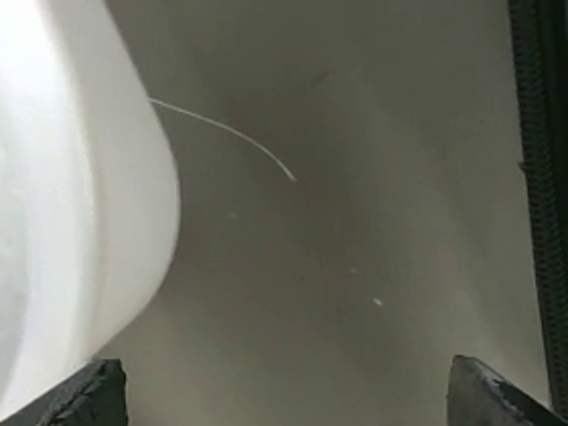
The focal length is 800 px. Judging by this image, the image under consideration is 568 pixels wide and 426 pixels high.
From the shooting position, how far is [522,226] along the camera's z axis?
0.28 meters

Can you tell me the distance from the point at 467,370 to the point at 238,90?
0.18 m

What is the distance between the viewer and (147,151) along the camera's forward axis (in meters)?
0.28

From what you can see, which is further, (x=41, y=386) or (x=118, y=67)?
(x=118, y=67)

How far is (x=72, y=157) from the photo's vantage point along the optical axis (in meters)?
0.16

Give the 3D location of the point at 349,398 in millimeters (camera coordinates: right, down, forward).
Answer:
(25, 71, 300)

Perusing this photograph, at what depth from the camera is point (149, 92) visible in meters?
0.31

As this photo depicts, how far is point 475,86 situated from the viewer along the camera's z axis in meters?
0.28

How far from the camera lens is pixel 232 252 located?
0.30 m

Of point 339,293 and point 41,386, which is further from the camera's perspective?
point 339,293

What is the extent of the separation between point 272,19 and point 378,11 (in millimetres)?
38

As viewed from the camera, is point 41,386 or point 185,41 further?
point 185,41

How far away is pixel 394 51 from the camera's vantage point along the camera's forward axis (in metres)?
0.29

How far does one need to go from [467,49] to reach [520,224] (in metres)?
0.06

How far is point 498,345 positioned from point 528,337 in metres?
0.01

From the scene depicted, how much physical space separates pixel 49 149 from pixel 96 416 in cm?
5.9

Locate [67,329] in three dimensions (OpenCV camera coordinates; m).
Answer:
(-0.045, 0.024, 0.163)

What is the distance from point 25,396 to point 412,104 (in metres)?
0.17

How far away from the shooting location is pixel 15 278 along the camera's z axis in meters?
0.32

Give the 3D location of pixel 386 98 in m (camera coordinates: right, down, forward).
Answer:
(0.037, -0.041, 0.288)

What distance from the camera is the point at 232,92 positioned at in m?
0.30
